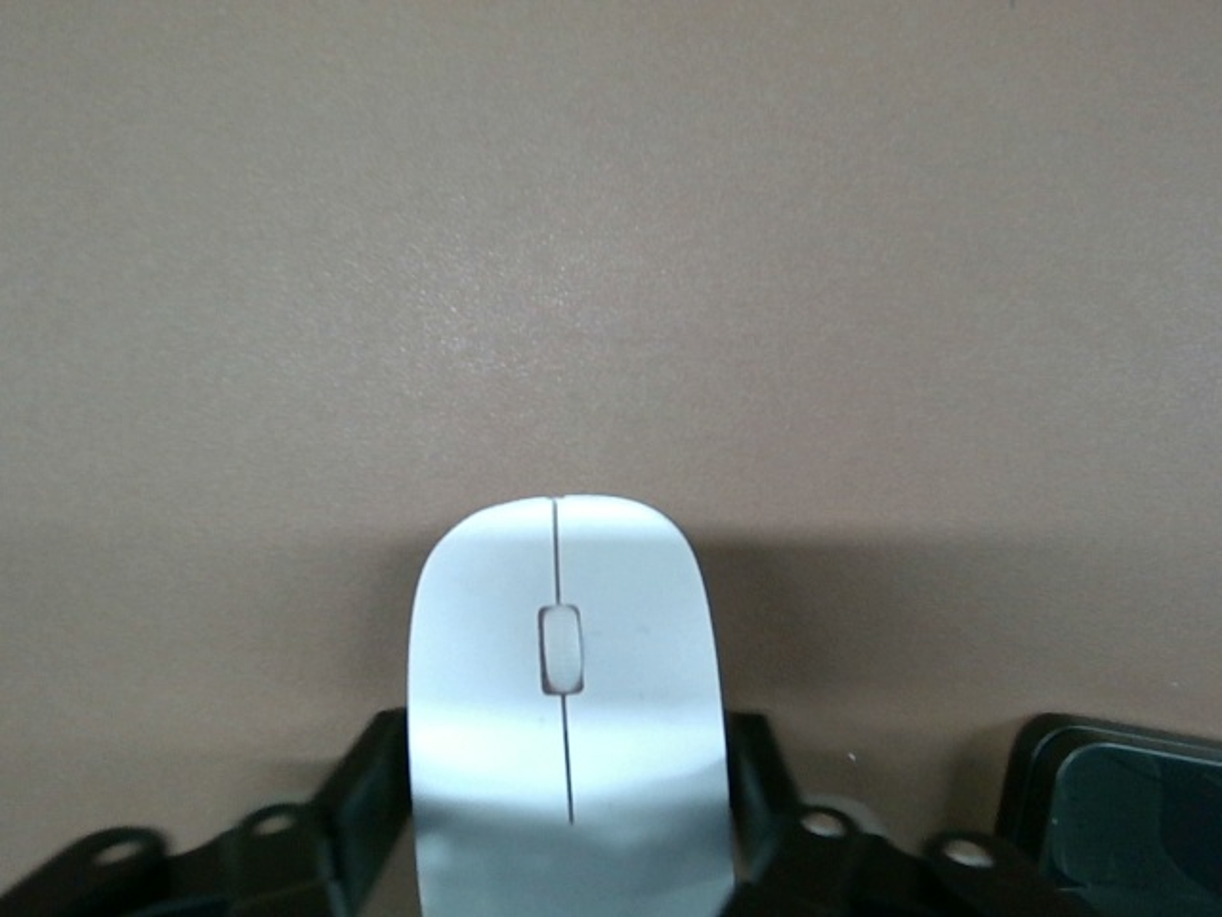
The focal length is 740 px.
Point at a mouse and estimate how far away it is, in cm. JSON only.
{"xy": [566, 721], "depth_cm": 13.4}
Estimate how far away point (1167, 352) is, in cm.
15.7
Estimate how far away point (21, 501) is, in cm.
15.2
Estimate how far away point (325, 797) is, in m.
0.122
